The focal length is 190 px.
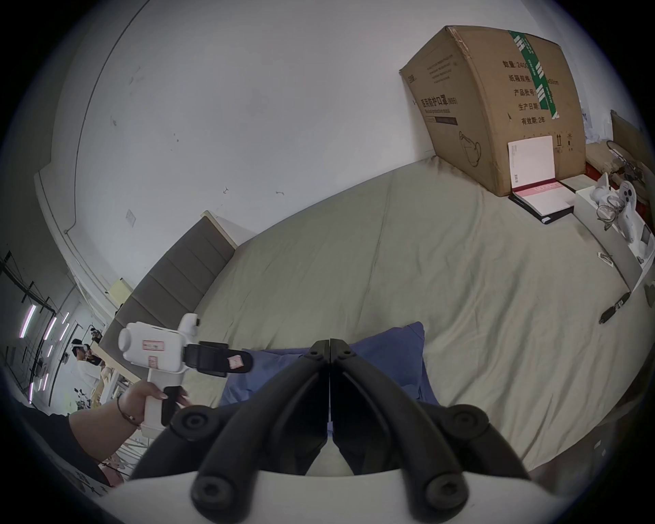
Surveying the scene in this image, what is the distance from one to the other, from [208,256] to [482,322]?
1.410 metres

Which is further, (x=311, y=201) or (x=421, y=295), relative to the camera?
(x=311, y=201)

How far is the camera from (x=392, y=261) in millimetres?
448

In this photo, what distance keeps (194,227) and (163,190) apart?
0.565 meters

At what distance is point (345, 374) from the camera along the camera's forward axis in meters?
0.075

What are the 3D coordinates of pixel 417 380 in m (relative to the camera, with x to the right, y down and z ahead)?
(0.129, 0.169, 0.223)

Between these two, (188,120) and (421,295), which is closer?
(421,295)

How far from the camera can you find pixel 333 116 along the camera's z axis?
816 millimetres

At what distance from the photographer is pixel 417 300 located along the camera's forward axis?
0.338 metres

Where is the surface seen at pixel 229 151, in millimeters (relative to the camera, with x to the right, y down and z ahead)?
(-604, -684, 971)

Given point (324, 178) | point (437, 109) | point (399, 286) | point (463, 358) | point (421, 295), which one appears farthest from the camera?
point (324, 178)

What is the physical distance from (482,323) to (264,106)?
1247mm

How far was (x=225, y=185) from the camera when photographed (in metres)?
1.125

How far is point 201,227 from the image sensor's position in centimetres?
117.0

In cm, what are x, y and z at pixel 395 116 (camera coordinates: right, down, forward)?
(35.1, -74.5, 77.1)

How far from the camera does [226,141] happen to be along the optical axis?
0.930 m

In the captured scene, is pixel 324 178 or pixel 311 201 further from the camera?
pixel 311 201

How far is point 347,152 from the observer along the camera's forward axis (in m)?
0.936

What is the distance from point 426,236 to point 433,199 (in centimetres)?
19.5

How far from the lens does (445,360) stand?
0.233 meters

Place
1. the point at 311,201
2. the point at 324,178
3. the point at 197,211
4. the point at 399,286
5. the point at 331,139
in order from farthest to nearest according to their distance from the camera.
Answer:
the point at 197,211, the point at 311,201, the point at 324,178, the point at 331,139, the point at 399,286

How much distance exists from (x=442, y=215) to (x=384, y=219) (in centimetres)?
18.7

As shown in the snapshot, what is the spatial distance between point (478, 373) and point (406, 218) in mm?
460
